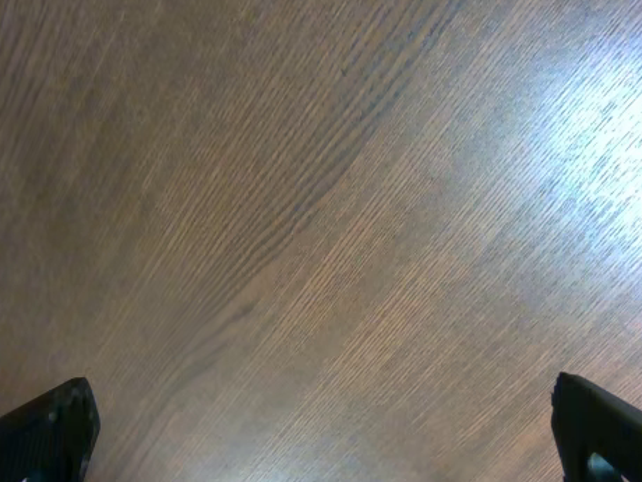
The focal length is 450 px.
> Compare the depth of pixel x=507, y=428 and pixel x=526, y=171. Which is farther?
That would be pixel x=507, y=428.
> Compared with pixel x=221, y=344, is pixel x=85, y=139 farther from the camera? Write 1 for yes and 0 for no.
0
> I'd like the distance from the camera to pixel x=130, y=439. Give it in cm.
It's roughly 33.5 cm from the lens.
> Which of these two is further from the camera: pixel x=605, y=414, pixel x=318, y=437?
Pixel x=318, y=437, by depth.
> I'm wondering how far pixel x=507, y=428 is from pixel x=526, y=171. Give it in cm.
Around 18.9 cm.
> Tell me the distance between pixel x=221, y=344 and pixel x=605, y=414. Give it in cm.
Around 26.1 cm, point to point.
